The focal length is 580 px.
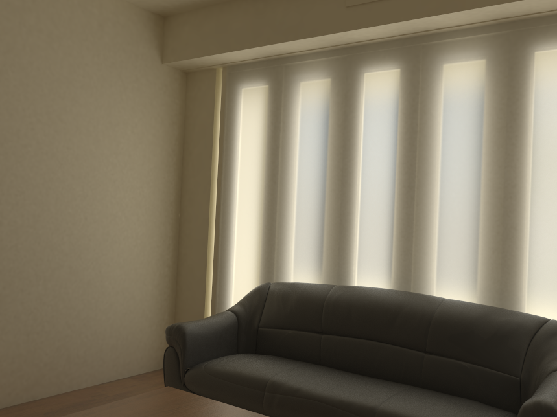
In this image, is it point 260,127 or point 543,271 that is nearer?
point 543,271

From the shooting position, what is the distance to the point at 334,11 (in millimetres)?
3880

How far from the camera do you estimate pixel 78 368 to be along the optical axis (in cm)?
424

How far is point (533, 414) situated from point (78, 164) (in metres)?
3.30

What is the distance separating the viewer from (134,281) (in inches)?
183

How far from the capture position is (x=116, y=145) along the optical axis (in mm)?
4460

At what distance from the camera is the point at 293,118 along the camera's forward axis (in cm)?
437

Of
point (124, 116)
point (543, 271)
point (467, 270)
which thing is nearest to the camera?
point (543, 271)

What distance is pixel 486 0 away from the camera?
3.31 m

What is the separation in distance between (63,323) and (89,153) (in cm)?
126

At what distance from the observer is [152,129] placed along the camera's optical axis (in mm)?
4758

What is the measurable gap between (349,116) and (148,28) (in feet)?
6.16

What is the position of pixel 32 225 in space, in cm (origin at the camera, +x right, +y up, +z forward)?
(-169, -12, 389)

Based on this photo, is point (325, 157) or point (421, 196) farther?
point (325, 157)

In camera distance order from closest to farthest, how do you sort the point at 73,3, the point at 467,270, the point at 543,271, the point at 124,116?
1. the point at 543,271
2. the point at 467,270
3. the point at 73,3
4. the point at 124,116

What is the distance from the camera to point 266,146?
14.8 feet

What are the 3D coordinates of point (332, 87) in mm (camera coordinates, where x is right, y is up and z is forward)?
(395, 884, 4191)

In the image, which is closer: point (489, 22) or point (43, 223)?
point (489, 22)

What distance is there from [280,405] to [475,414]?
3.21ft

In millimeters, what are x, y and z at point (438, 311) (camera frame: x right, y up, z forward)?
(911, -591, 3325)

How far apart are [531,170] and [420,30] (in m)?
1.14

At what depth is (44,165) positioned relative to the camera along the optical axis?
395cm

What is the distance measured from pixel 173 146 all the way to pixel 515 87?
9.08 ft
